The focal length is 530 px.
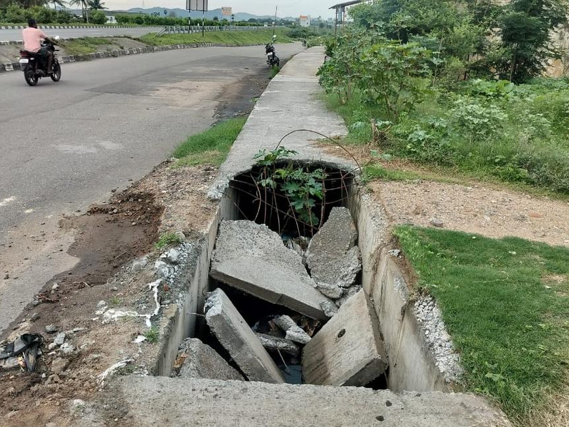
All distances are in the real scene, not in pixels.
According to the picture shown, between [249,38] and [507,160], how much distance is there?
40971mm

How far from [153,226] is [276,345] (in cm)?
147

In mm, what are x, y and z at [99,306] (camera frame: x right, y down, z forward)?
(-1115, 560, 3168)

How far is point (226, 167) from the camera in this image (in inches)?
230

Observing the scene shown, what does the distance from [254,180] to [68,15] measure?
44203 mm

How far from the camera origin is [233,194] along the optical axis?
18.9ft

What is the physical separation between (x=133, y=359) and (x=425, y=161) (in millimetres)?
4364

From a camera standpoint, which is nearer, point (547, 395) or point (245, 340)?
point (547, 395)

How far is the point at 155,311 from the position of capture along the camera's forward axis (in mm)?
3106

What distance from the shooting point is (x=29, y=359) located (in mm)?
2680

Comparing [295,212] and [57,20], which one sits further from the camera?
[57,20]

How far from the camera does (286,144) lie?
6.78 metres

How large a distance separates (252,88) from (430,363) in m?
11.7

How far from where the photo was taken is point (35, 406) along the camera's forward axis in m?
2.33

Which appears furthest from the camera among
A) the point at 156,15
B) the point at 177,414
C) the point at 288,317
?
the point at 156,15

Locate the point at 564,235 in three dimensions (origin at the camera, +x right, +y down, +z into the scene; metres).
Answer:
(2.22, 0.18, 4.28)

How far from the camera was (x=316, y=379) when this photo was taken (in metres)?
3.68

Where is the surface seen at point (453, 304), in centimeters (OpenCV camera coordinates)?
(98, 53, 311)

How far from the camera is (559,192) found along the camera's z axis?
5.35 m

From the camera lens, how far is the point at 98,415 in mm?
2264

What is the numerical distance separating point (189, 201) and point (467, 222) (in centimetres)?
247

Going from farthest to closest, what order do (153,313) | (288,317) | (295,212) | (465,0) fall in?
(465,0) → (295,212) → (288,317) → (153,313)

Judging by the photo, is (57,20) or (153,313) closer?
(153,313)
